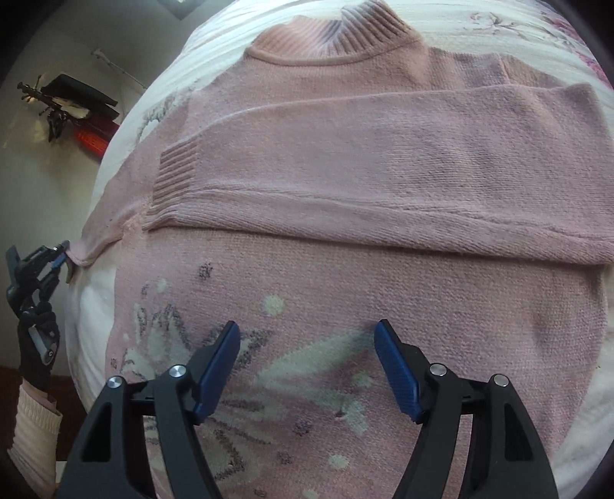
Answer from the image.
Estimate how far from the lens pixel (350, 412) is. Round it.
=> 12 cm
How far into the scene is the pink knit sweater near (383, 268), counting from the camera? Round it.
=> 12 cm
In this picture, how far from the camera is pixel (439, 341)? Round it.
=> 11 cm
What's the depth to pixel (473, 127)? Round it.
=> 11 cm
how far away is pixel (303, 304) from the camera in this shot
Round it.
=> 14 cm
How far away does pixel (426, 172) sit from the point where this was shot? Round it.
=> 12 cm
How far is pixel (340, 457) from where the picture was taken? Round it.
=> 11 cm
